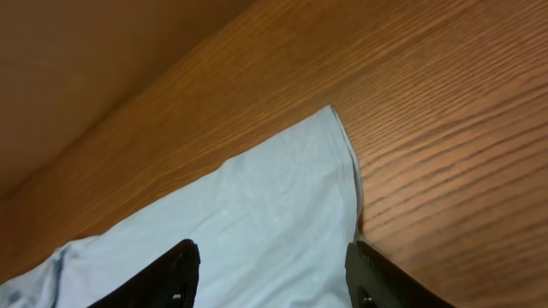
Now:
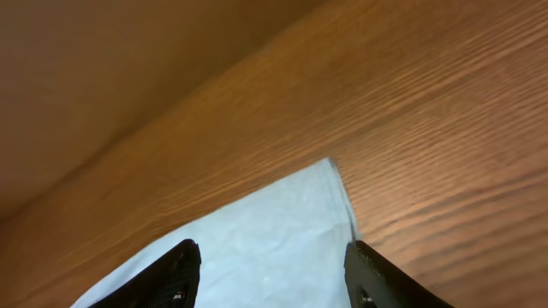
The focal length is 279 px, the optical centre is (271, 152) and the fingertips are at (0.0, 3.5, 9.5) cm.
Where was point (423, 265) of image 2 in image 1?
[407, 191]
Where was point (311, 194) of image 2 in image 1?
[314, 141]
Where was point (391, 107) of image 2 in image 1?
[379, 53]
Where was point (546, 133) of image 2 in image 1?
[516, 65]
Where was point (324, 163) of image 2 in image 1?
[325, 112]
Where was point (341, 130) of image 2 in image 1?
[332, 78]
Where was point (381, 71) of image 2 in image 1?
[369, 20]
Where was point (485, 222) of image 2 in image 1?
[461, 148]
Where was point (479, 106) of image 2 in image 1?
[460, 45]
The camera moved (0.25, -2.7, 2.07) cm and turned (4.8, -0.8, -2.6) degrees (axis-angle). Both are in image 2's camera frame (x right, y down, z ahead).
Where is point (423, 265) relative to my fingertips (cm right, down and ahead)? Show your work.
In image 1: (407, 191)
Lens distortion: small
Without the rotation = (407, 191) rotated by (-4.8, 0.8, 2.6) degrees = (412, 222)
Disparity in y = 222 - 265 = -43 px
Pixels from centre = 222 - 152 = 70 px
Depth = (focal length * move down - pixels from centre * move ahead) / disparity = (279 * (-2.7) - 70 * 2.07) / (-43) = (-753.3 - 144.9) / (-43) = -898.2 / (-43) = 20.9 cm
Right of the camera: about 11.5 cm
Down from the camera: about 8.6 cm
From the fingertips = (right, down, depth) - fingertips = (11.5, 8.6, 20.9) - (0.0, 3.5, 9.5) = (11.5, 5.1, 11.4) cm
Between the fingers? no
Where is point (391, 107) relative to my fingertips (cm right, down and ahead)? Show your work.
In image 1: (379, 53)
Lens distortion: small
Without the rotation = (379, 53) rotated by (-4.8, 0.8, 2.6) degrees = (385, 83)
Disparity in y = 83 - 107 = -24 px
Pixels from centre = 83 - 152 = -69 px
Depth = (focal length * move down - pixels from centre * move ahead) / disparity = (279 * (-2.7) - (-69) * 2.07) / (-24) = (-753.3 - (-142.83)) / (-24) = -610.47 / (-24) = 25.4 cm
Right of the camera = (x - centre x) * depth / focal length = (391 - 271) * 25.4 / 279 = 10.9 cm
Down from the camera = (y - centre y) * depth / focal length = (107 - 152) * 25.4 / 279 = -4.1 cm
From the fingertips = (right, down, depth) - fingertips = (10.9, -4.1, 25.4) - (0.0, 3.5, 9.5) = (10.9, -7.6, 15.9) cm
Between the fingers? no
